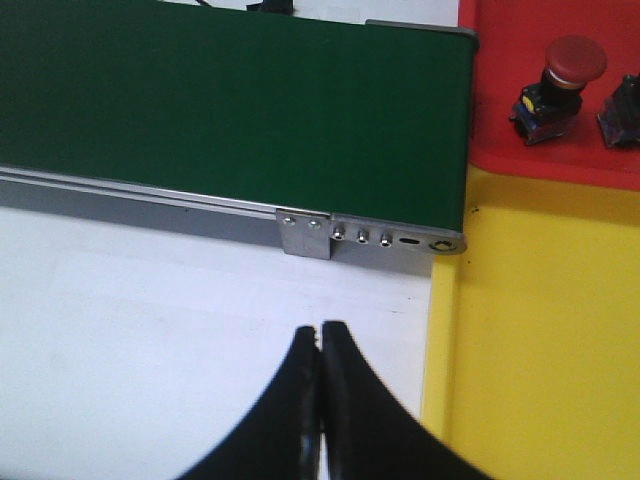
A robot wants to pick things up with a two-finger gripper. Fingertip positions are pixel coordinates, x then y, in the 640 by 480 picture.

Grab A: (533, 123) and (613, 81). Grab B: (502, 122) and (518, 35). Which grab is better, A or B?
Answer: A

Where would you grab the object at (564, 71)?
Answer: [[518, 69], [601, 106]]

